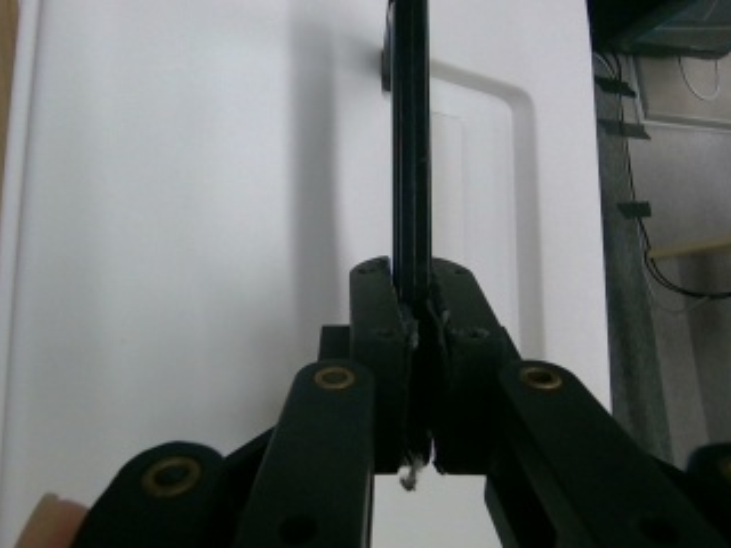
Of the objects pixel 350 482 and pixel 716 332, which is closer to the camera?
pixel 350 482

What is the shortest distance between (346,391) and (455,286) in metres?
0.037

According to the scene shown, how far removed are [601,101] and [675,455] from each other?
1020 millimetres

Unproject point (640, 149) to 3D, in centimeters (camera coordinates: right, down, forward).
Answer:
(82.6, -37.3, 147.9)

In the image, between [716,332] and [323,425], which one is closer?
[323,425]

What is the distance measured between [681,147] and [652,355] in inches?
27.06

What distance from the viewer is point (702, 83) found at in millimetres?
1645

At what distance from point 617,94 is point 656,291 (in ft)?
1.943

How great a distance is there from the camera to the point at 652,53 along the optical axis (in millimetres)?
1485

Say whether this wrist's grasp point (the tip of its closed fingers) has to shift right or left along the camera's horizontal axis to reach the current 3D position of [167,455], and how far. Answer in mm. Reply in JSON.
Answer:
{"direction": "left", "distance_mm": 33}

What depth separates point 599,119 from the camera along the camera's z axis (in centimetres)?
141.9

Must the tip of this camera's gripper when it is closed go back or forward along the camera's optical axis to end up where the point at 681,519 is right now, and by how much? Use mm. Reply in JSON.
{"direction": "back", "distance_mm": 64}

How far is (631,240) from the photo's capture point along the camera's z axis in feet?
4.626

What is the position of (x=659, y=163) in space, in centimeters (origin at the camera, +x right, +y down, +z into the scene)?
(89.8, -33.9, 150.8)

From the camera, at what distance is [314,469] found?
56mm

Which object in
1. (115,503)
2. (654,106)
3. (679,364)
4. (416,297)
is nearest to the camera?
(115,503)

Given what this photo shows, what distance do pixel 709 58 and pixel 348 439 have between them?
2.025m

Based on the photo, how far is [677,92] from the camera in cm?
158.2

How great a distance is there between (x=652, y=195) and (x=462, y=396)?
64.97 inches

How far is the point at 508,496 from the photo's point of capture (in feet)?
0.235

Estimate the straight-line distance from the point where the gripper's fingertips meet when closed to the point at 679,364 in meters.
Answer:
1.609

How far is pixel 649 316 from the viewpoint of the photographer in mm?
1397

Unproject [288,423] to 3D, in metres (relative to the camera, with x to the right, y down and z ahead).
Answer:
(-0.010, 0.019, 0.063)

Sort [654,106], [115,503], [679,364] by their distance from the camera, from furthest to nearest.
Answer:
[654,106], [679,364], [115,503]

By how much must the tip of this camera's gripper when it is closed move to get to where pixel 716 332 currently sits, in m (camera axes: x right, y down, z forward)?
(1.067, 0.173, 1.398)

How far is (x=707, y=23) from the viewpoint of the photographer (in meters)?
1.354

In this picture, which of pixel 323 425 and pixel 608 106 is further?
pixel 608 106
